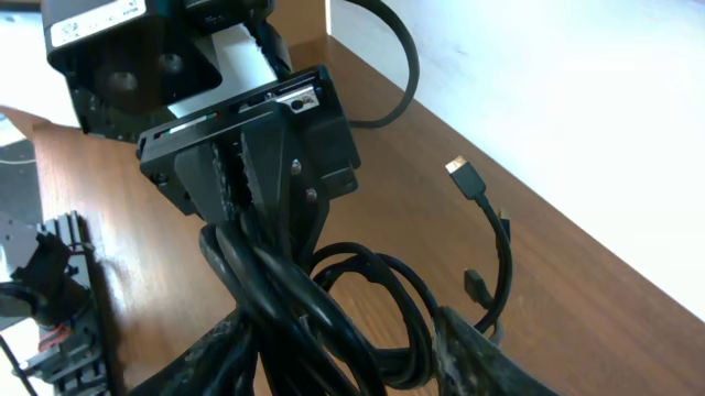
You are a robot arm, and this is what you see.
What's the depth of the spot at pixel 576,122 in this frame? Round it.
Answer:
56 centimeters
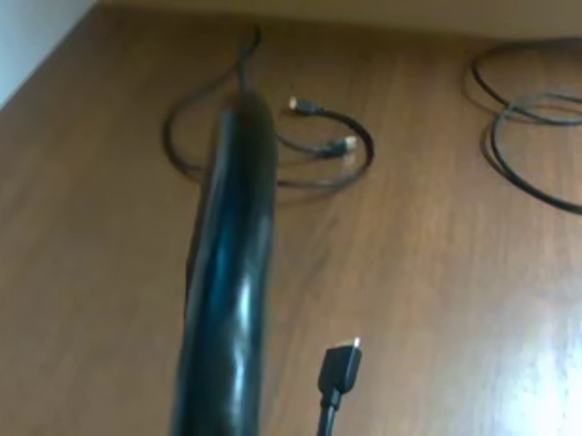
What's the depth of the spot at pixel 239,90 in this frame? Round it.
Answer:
74 centimeters
